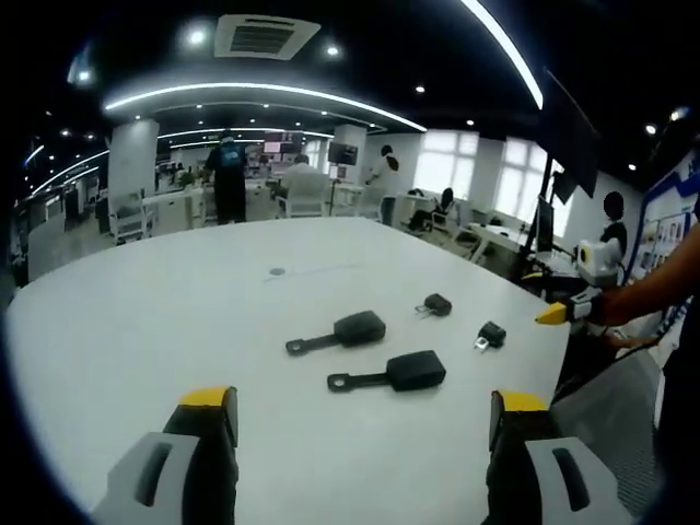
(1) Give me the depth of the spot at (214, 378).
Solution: roughly 23.5 cm
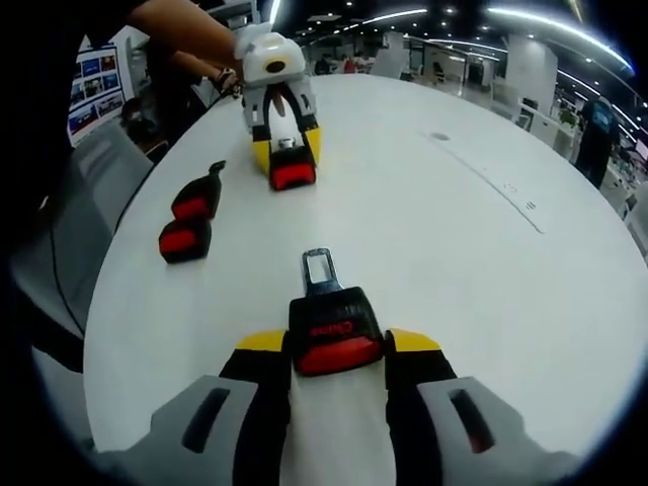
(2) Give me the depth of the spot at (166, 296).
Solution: roughly 15.4 cm
